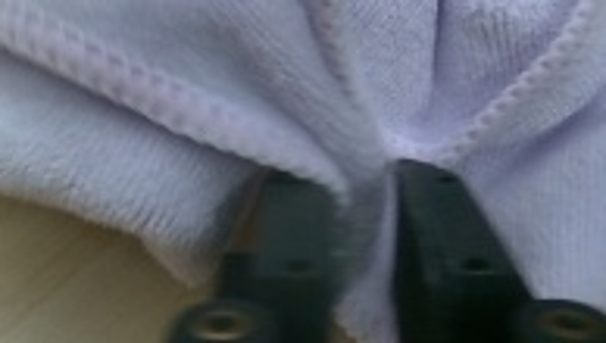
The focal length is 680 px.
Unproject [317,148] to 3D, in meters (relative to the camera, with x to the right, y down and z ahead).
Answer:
(0.002, -0.003, 0.100)

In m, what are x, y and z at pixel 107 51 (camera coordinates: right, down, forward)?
(-0.026, -0.016, 0.089)

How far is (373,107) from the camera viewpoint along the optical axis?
0.348 ft

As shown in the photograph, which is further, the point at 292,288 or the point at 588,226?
the point at 588,226

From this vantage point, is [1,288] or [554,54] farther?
[1,288]

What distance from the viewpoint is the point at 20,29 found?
88 millimetres

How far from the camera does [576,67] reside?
106 mm

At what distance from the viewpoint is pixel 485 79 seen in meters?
0.113

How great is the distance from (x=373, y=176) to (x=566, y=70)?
0.112 feet

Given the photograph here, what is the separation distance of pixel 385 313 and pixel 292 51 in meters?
0.044

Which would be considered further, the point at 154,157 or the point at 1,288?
the point at 1,288

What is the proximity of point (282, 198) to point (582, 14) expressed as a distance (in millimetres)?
53

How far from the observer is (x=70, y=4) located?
88 millimetres

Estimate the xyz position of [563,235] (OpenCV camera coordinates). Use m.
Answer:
(0.045, 0.011, 0.117)

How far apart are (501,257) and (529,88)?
0.037m

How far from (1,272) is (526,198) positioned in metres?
0.098

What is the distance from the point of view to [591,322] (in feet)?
0.227

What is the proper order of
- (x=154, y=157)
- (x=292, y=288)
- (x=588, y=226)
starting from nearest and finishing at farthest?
(x=292, y=288)
(x=154, y=157)
(x=588, y=226)

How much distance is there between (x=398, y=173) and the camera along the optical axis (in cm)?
10.3

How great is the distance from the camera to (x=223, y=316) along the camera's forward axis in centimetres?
7.0

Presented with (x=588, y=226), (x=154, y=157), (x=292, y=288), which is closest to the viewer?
(x=292, y=288)

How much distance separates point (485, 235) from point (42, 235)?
0.089 m

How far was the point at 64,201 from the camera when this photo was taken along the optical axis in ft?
0.305
